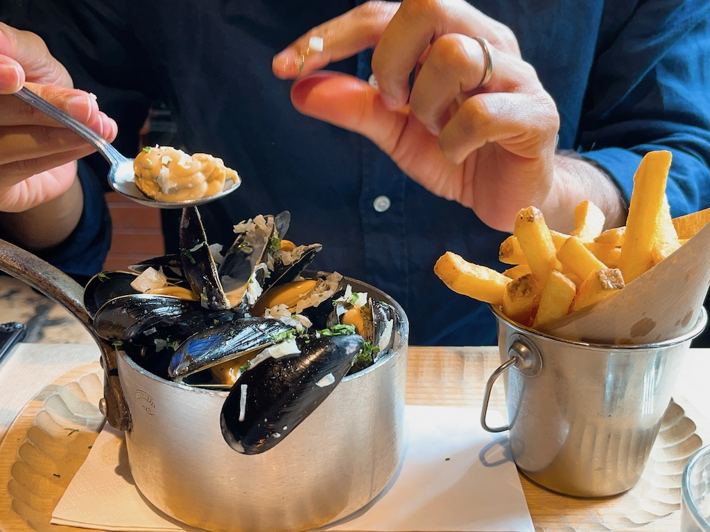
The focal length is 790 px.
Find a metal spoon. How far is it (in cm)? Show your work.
Pixel: (115, 157)
Endpoints: (15, 93), (200, 204)
Size in pixels = sqrt((200 - 15)**2 + (204 - 93)**2) = 216 px
Physical size ~ 10.8 cm
Distance from the camera = focal length * physical size / size in pixels = 790 * 10.8 / 216 = 39.5 cm
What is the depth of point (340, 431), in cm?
31.9
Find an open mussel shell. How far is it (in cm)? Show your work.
Pixel: (284, 391)
Endpoints: (224, 439), (359, 335)
Size in pixels = sqrt((359 - 224)**2 + (439 - 335)**2) = 170 px
Physical size ~ 6.4 cm
Distance from the camera = focal length * physical size / size in pixels = 790 * 6.4 / 170 = 29.7 cm
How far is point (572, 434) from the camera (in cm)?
34.7
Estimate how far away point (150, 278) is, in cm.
36.5
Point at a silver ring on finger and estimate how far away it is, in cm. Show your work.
Pixel: (485, 61)
Endpoints: (483, 37), (485, 86)
Size in pixels = sqrt((485 - 483)**2 + (86 - 37)**2) = 49 px
Physical size ~ 2.3 cm
Distance from the camera = focal length * physical size / size in pixels = 790 * 2.3 / 49 = 37.1 cm
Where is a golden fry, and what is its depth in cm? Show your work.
Pixel: (644, 214)
Endpoints: (628, 282), (658, 152)
Size in pixels = sqrt((658 - 628)**2 + (282 - 152)**2) = 133 px
Physical size ~ 5.5 cm
Distance from the camera = focal length * physical size / size in pixels = 790 * 5.5 / 133 = 32.7 cm
